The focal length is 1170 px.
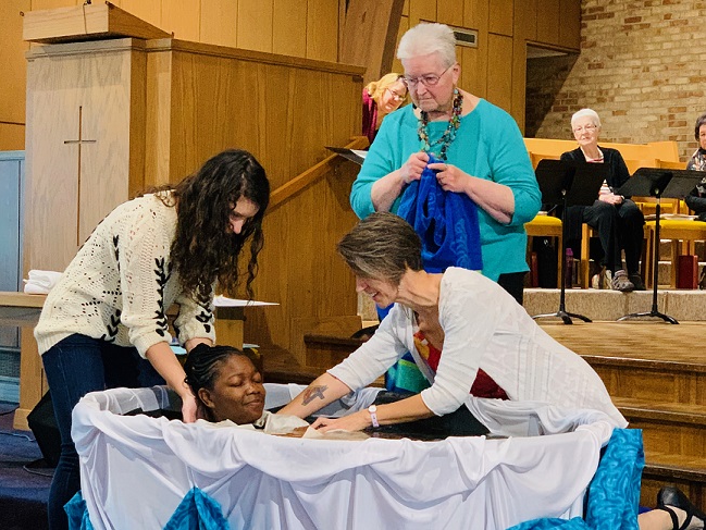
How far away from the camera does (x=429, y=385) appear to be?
3301 mm

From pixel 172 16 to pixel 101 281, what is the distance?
6091 mm

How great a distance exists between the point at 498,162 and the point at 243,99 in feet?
5.90

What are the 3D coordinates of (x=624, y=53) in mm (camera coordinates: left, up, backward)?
(-2732, 2120, -11790)

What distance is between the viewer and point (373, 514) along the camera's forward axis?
2.21 m

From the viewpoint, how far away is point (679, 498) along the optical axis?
3370mm

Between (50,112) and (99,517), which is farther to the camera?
(50,112)

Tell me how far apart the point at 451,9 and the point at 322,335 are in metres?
6.62

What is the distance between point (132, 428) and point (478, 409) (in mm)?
948

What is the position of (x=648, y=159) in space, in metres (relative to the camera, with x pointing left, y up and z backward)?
(-2.46, 0.88, -9.74)

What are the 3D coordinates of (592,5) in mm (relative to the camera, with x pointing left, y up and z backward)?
(-2494, 2698, -12228)

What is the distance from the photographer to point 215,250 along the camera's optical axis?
2.83 meters

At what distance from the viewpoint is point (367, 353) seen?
3.09 meters

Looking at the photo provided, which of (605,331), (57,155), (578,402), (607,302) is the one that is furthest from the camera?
(607,302)

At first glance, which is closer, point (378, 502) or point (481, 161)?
point (378, 502)

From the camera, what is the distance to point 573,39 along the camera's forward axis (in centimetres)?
1222

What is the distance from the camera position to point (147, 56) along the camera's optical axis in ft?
15.6

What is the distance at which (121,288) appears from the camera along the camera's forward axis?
115 inches

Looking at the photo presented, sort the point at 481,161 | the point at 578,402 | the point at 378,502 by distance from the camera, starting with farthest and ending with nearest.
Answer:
the point at 481,161, the point at 578,402, the point at 378,502

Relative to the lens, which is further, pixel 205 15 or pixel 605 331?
pixel 205 15

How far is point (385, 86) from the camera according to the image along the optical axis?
6555 millimetres

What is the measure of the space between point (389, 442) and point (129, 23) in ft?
9.96

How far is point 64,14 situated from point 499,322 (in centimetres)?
277
